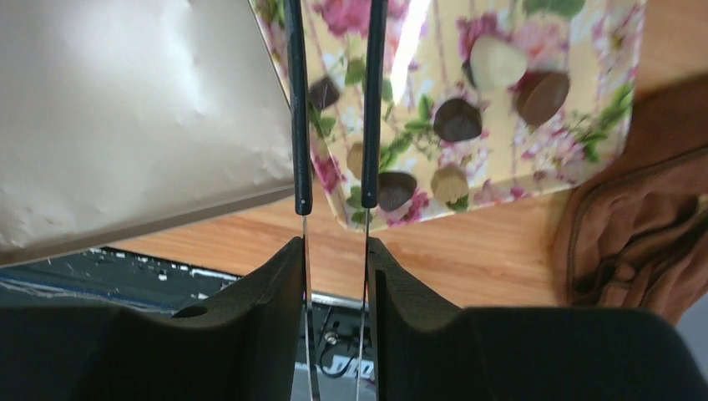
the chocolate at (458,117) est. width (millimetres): 31
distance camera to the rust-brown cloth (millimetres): 301
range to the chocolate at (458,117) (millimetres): 236
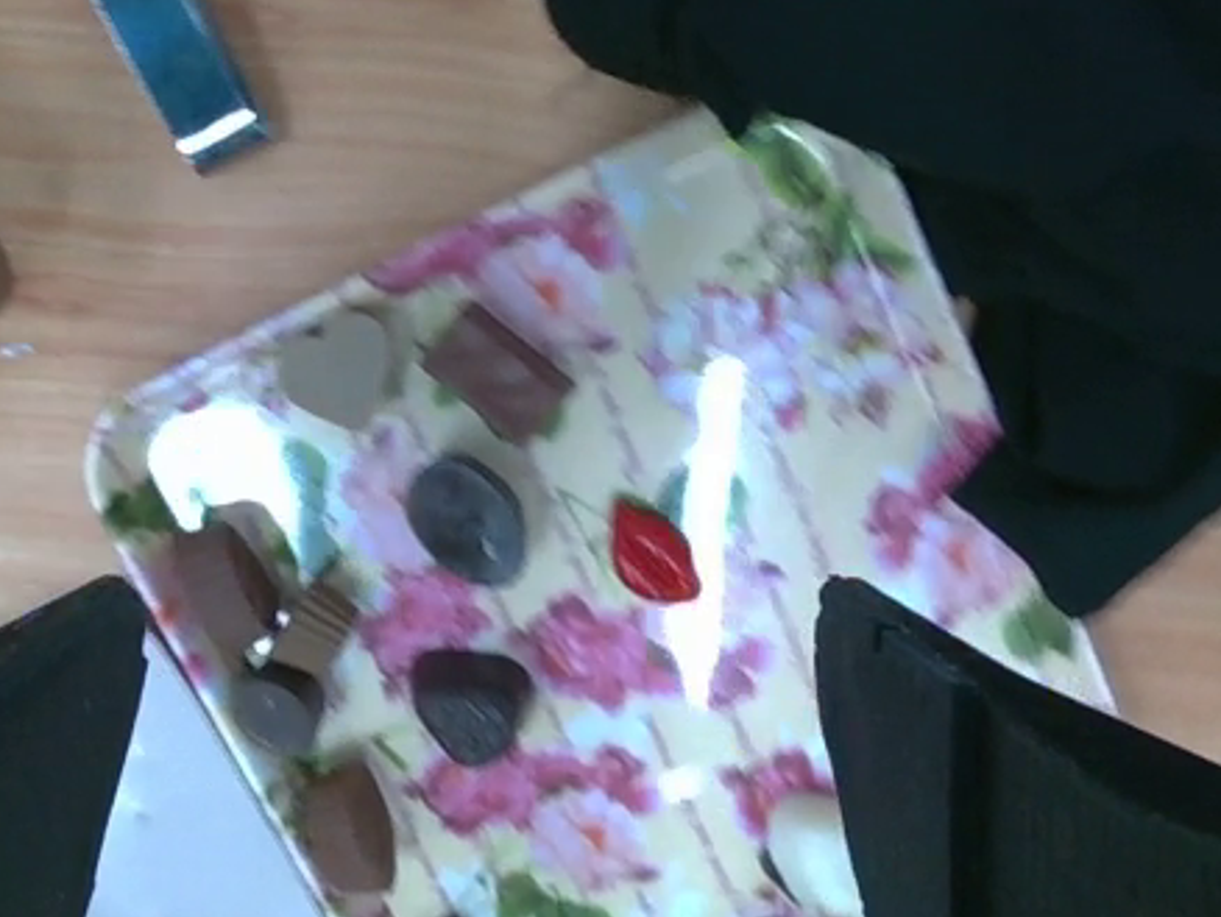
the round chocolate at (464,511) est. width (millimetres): 34
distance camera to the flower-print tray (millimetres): 299
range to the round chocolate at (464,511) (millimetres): 297
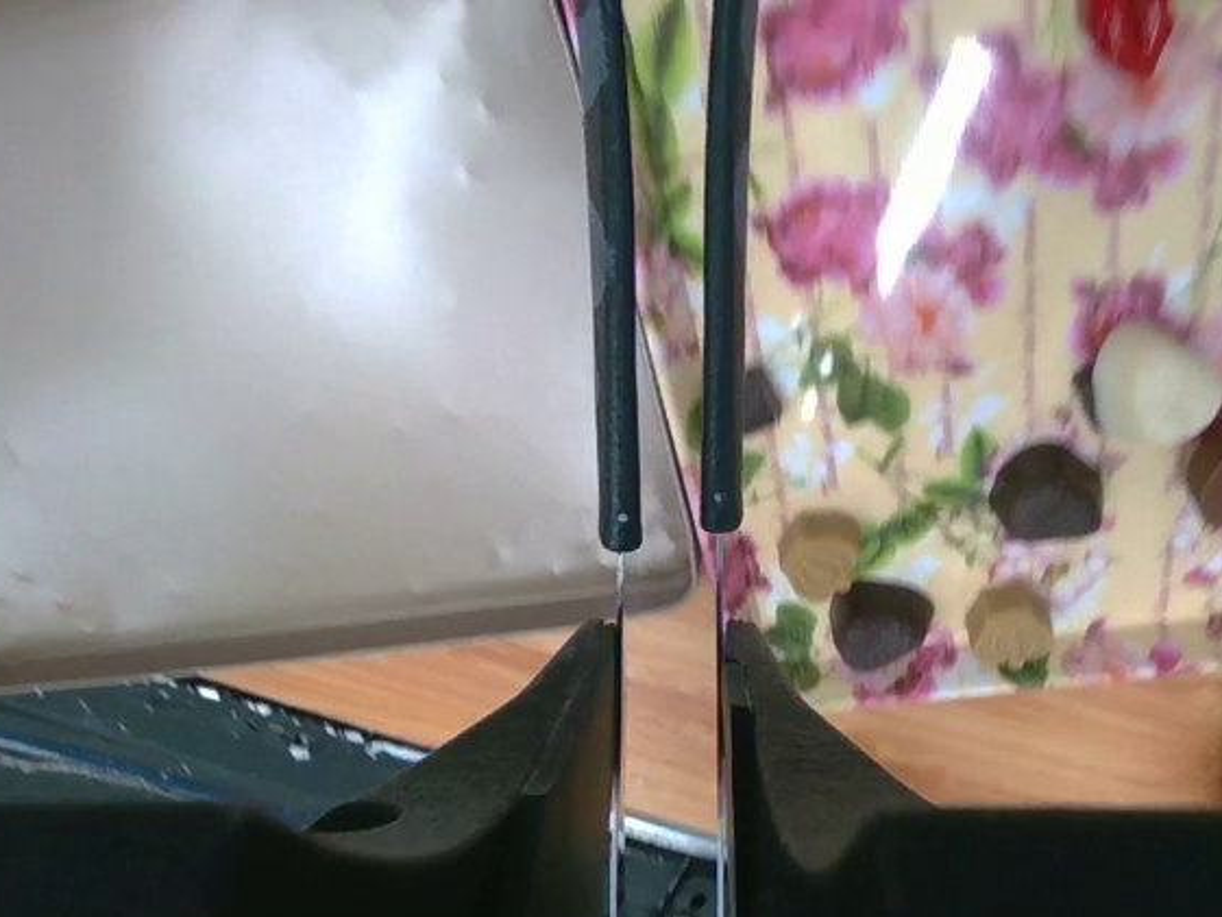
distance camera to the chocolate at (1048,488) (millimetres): 268
